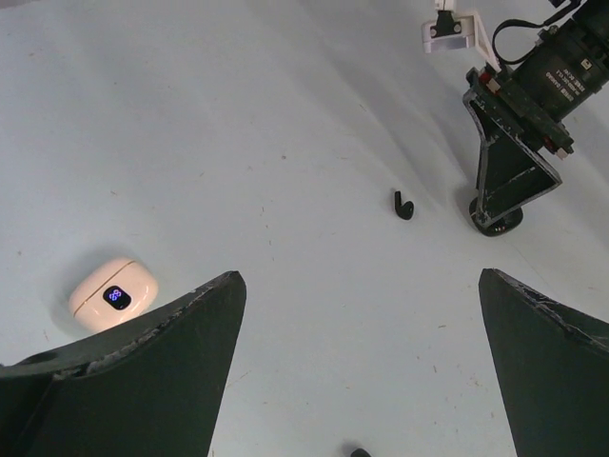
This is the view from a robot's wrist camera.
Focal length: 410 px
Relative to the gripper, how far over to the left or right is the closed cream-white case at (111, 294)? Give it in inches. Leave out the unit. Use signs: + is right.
-6.9

